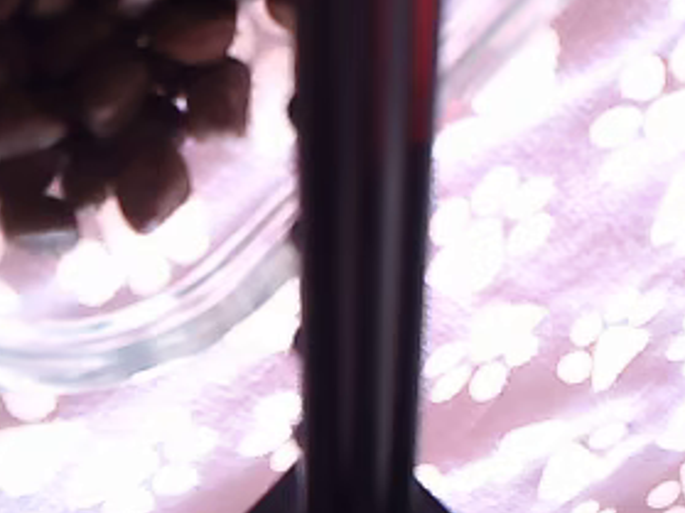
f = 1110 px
**Question:** Which is the more distant of point <241, 234> and point <47, 126>? Answer in JSON.
**Answer:** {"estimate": "point <241, 234>"}

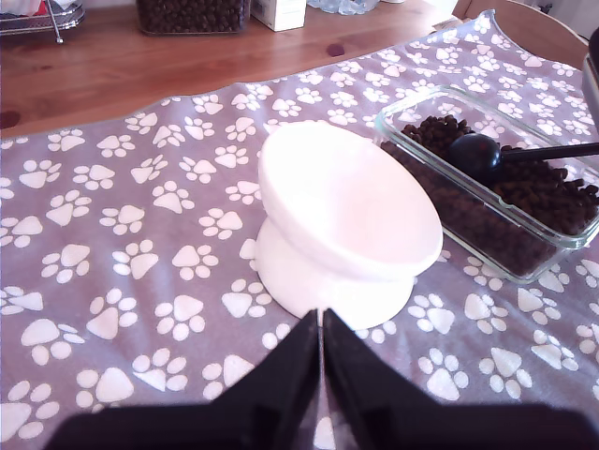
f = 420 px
**Question:** Which is the more distant of point <244, 307> and point <270, 92>? Answer in JSON.
**Answer:** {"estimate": "point <270, 92>"}

